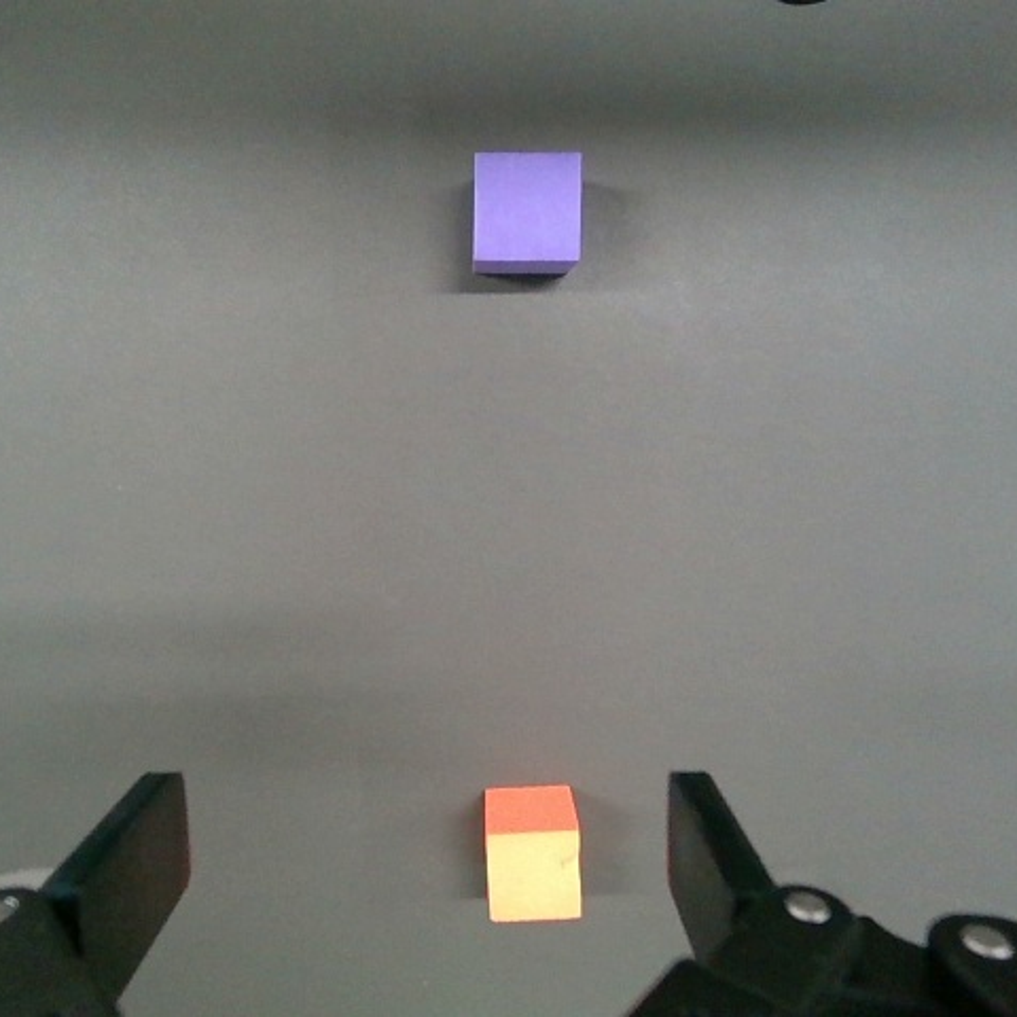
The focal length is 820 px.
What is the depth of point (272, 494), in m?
0.551
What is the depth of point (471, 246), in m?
0.525
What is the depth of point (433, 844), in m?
0.589
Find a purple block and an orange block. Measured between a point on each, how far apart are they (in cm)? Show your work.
Purple block: pixel (528, 191), depth ≈ 47.0 cm
Orange block: pixel (532, 837), depth ≈ 52.7 cm
Offset across the image ≈ 39.4 cm
Depth offset = 52.7 - 47.0 = 5.7 cm
Distance = sqrt(offset across the image^2 + depth offset^2) = sqrt(39.4^2 + 5.7^2) = 39.8 cm
